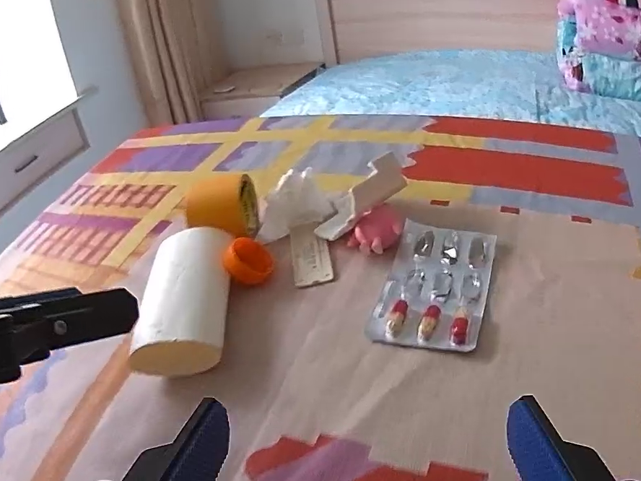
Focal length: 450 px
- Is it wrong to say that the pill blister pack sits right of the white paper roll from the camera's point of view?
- No.
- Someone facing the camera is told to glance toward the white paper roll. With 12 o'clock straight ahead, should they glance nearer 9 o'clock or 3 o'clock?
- 3 o'clock.
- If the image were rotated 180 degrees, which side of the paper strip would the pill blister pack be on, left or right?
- Left.
